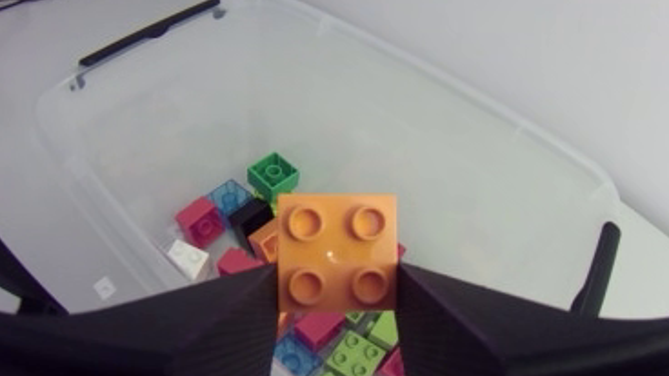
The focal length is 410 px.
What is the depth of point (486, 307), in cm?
6.3
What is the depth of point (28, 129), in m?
0.392
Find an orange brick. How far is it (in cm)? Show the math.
Pixel: (337, 247)
Endpoints: (279, 253), (397, 253)
Size in the image = 397 - 279 = 118 px
Actual size ≈ 3.0 cm
Depth = focal length × actual size / size in the image = 410 × 3.0 / 118 = 10.4 cm
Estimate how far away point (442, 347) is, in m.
0.064
